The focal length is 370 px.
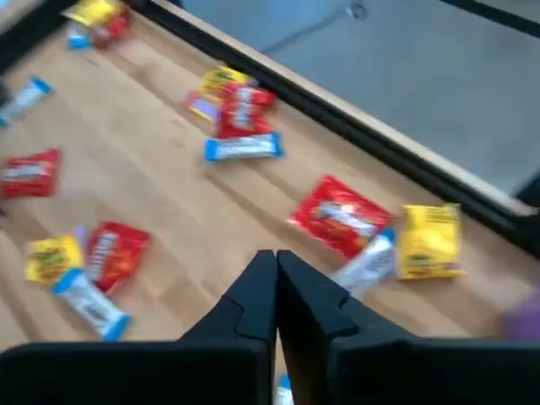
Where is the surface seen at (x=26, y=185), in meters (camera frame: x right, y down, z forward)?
(-0.318, -0.023, 0.451)

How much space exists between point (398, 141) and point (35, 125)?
0.494 m

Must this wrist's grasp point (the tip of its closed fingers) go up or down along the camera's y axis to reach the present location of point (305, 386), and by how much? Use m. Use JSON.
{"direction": "down", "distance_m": 0.019}

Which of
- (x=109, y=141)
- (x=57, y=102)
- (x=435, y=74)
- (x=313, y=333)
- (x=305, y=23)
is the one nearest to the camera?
(x=313, y=333)

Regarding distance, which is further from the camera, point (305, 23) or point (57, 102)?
point (305, 23)

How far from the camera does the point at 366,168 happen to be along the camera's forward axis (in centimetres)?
41.6

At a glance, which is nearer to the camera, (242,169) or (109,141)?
(242,169)

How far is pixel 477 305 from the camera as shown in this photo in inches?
13.66

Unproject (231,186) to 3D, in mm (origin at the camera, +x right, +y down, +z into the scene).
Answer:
(-46, -19, 427)

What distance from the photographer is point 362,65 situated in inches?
61.57

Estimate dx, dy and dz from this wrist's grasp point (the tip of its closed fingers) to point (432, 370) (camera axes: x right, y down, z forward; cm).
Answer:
(1.3, -0.3, -7.4)

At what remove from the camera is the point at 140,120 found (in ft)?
1.590

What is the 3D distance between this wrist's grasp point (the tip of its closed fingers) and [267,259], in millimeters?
14

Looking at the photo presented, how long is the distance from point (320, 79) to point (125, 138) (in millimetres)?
1236

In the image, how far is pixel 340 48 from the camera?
63.62 inches

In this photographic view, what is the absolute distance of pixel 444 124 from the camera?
1.405 m

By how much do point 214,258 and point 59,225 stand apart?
207mm

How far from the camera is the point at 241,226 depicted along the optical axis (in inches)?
15.95

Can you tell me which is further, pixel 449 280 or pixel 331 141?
pixel 331 141

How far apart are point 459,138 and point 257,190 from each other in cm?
120.4

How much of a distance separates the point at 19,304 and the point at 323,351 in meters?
0.457

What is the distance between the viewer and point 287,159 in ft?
1.419

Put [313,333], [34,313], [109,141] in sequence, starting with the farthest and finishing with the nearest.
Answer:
[109,141]
[34,313]
[313,333]

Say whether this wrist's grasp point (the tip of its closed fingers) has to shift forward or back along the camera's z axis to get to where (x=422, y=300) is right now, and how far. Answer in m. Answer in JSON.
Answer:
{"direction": "forward", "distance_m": 0.244}

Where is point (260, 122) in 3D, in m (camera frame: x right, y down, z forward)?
(-0.013, -0.099, 0.449)

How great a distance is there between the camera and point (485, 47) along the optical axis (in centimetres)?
152.7

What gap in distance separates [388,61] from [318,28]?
14.23 inches
